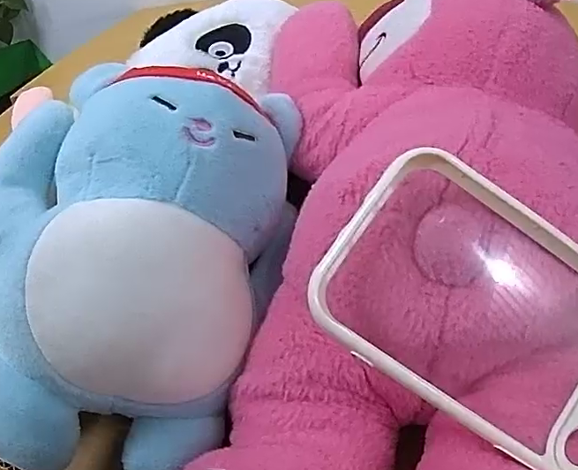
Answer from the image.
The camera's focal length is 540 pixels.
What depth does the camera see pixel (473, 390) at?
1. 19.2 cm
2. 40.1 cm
1.
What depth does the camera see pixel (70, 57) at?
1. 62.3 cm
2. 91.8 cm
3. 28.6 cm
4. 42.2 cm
2.
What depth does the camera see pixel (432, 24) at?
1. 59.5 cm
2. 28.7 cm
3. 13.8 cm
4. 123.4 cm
2.
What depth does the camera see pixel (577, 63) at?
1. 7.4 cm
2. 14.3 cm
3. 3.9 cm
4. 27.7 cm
4.
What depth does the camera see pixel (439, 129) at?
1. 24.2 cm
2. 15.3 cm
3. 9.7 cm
1.
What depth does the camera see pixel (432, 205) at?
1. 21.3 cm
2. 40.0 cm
1.
